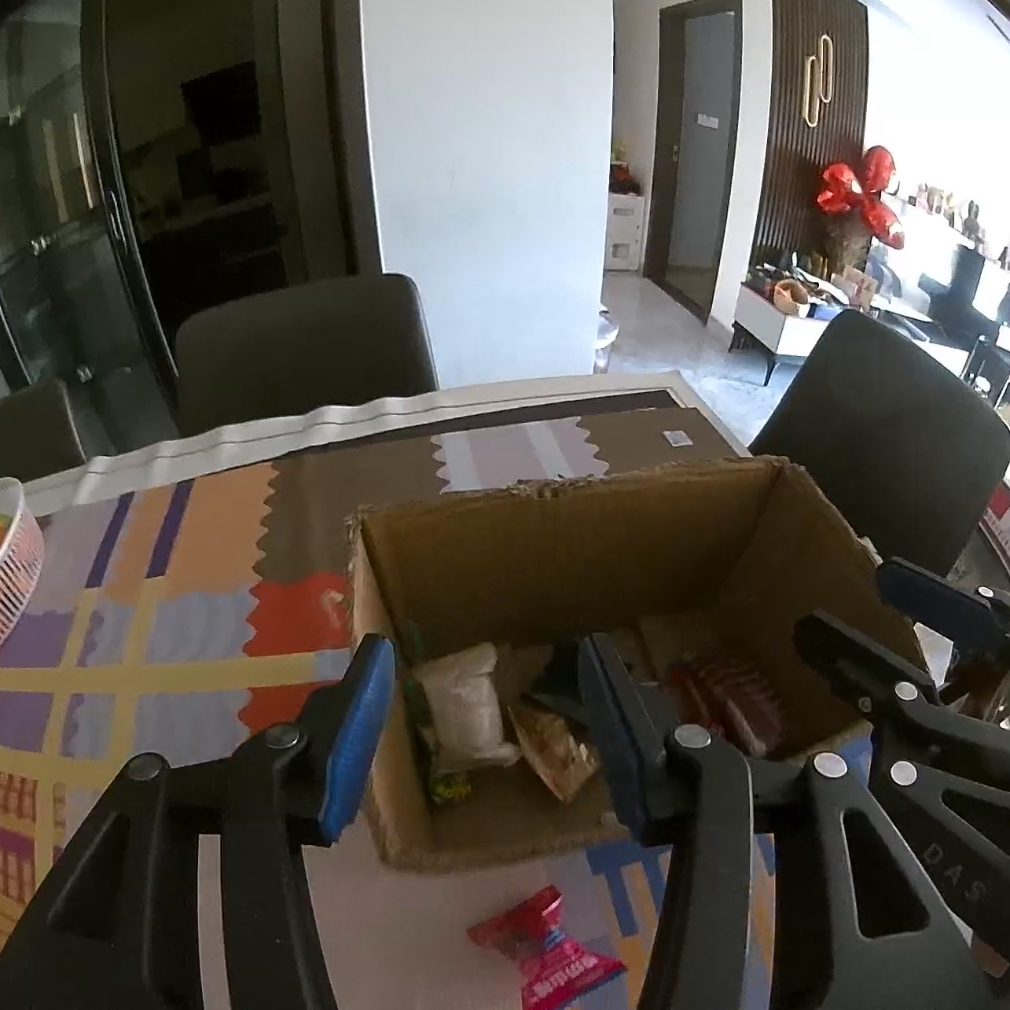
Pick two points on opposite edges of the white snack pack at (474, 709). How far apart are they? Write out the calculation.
Physical size ≈ 3.6 cm
Endpoints: (430, 719), (499, 704)
Size in the image = √((499 − 430)² + (719 − 704)²) = 71 px
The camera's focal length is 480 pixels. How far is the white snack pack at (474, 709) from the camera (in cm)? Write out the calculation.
Depth = focal length × physical size / size in the image = 480 × 3.6 / 71 = 24.3 cm
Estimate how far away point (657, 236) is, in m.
2.822
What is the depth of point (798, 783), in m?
0.060
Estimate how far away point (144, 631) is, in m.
0.329
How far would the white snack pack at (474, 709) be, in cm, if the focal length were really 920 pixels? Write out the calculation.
Depth = focal length × physical size / size in the image = 920 × 3.6 / 71 = 46.6 cm
